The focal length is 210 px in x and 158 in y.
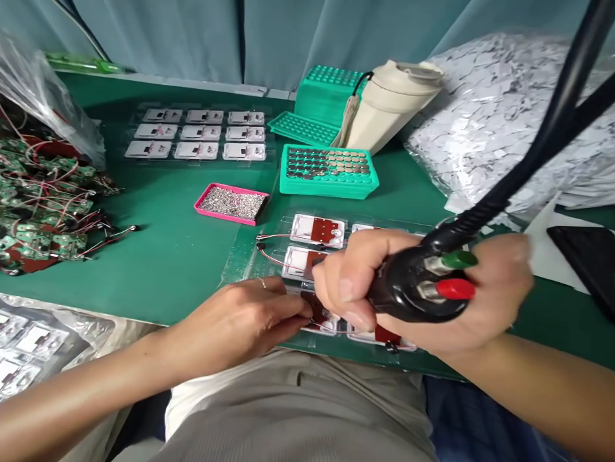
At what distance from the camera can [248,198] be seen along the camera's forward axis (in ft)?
0.981

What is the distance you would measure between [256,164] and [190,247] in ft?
0.684

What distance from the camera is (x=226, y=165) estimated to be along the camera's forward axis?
12.74 inches

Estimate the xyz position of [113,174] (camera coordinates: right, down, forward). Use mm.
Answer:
(-297, -117, 266)

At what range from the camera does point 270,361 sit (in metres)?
0.313

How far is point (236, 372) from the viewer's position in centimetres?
29.9

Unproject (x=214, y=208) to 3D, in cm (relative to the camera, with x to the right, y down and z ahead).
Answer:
(-13.0, -4.2, 27.5)

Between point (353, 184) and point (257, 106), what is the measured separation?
340 mm

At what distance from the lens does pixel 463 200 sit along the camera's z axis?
0.382 m

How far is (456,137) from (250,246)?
1.181 feet

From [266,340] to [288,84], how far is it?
2.199ft

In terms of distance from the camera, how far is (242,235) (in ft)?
0.901

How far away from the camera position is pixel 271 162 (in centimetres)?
34.7

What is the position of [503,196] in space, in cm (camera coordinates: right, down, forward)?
(6.9, -1.7, 9.6)

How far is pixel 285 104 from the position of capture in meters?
0.463

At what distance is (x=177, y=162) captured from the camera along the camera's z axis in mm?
301
